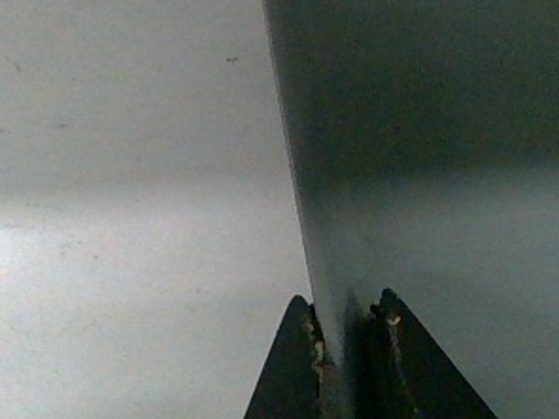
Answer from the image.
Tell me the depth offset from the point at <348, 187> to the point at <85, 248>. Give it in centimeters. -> About 6.8 centimeters
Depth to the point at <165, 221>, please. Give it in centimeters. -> About 18.8 centimeters
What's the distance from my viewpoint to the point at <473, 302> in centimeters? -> About 10.9 centimeters
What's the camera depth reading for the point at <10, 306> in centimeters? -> About 18.0 centimeters
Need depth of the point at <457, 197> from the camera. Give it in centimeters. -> About 11.6 centimeters
